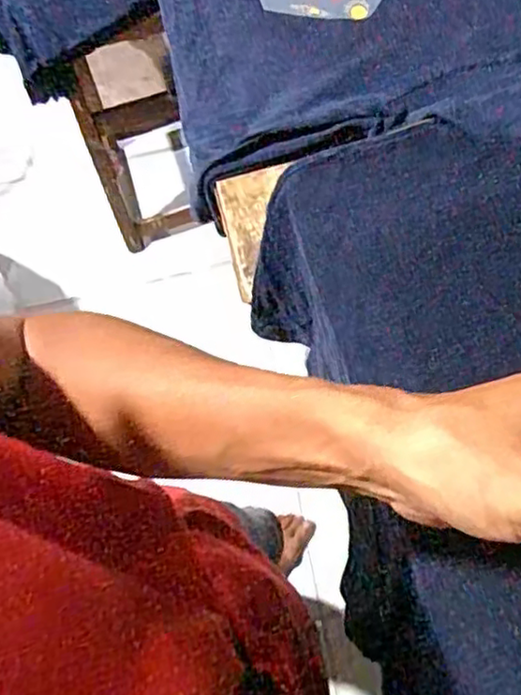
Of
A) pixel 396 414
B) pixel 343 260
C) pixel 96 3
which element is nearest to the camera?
pixel 396 414

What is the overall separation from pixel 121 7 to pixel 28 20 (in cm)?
19.1

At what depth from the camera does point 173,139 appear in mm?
1839

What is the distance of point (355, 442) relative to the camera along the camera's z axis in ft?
0.859

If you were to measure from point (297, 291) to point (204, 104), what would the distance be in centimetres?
32.5

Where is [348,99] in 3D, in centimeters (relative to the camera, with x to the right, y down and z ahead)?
(9.9, -28.2, 68.3)

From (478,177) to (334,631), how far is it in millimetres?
1089

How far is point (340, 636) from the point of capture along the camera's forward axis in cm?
132.4

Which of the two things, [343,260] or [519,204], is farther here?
[343,260]

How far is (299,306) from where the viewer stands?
0.557 m

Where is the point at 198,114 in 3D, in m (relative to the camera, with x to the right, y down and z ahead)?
(-0.073, -0.278, 0.744)

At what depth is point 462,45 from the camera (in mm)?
683

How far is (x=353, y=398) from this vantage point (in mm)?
265

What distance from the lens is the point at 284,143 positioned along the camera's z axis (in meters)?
0.685

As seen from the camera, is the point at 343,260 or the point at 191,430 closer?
the point at 191,430

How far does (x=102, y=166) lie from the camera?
154.8 cm

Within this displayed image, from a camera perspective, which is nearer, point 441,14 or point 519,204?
point 519,204

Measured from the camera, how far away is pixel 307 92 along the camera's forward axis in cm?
70.6

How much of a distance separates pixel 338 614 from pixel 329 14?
1.116 m

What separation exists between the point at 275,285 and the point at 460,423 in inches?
13.69

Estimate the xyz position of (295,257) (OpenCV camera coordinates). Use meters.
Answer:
(0.031, -0.076, 0.529)

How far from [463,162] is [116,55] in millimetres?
1764

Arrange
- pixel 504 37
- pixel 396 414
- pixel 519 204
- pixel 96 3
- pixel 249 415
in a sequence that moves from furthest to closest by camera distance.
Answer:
pixel 96 3 → pixel 504 37 → pixel 519 204 → pixel 249 415 → pixel 396 414
